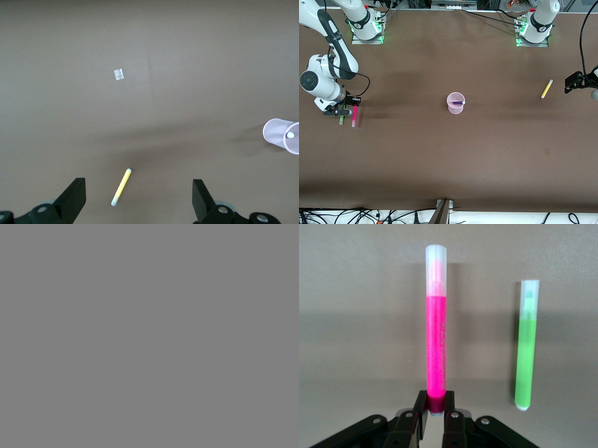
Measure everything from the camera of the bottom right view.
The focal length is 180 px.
How long is the green pen near [526, 345] from one end to the other?
[A] 13.1 cm
[B] 8.1 cm
Answer:
A
Work out how far the green pen near [526, 345] is from the camera's viewpoint.
[A] 8.3 cm
[B] 17.1 cm
Answer:
B
For my lab report, what is the width of the green pen near [526, 345]? (Unit: centimetres)
Answer:
1.6 cm
